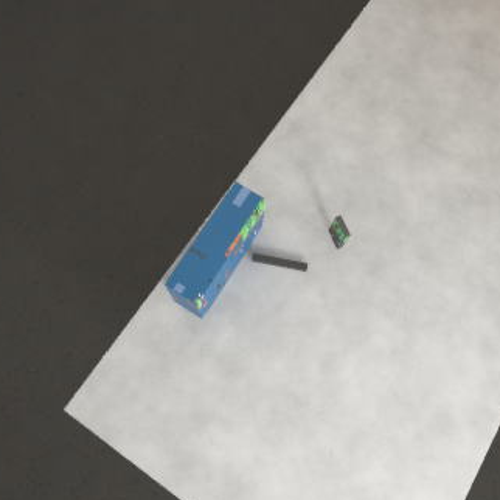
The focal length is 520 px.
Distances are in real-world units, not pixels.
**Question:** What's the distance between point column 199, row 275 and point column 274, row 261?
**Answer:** approximately 175 mm

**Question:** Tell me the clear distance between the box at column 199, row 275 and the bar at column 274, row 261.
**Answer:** approximately 11 mm

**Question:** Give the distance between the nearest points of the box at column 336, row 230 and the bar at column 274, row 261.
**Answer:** approximately 58 mm

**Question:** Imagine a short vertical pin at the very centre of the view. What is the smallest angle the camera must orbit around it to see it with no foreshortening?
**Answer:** approximately 74°

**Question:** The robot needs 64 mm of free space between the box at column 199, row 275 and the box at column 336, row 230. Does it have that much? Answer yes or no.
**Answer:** yes

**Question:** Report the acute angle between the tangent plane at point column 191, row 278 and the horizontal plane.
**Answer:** approximately 0°

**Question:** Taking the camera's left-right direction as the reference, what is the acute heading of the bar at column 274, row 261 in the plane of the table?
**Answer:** approximately 11°

